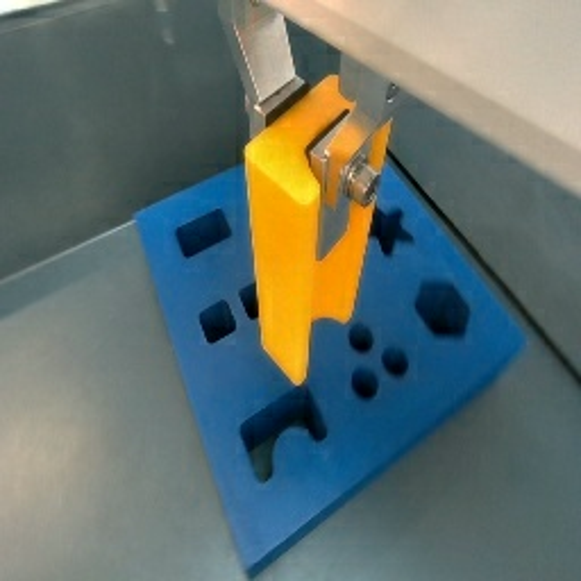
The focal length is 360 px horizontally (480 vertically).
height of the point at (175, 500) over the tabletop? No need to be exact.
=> roughly 0 inches
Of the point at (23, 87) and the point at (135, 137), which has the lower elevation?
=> the point at (135, 137)
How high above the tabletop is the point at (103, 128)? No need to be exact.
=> roughly 3 inches
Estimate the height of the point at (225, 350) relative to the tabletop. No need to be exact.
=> roughly 2 inches
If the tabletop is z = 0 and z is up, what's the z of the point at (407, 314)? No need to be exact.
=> roughly 2 inches
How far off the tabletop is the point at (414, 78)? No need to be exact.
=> roughly 9 inches
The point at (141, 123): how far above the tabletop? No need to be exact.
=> roughly 3 inches
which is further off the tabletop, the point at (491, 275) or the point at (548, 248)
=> the point at (548, 248)
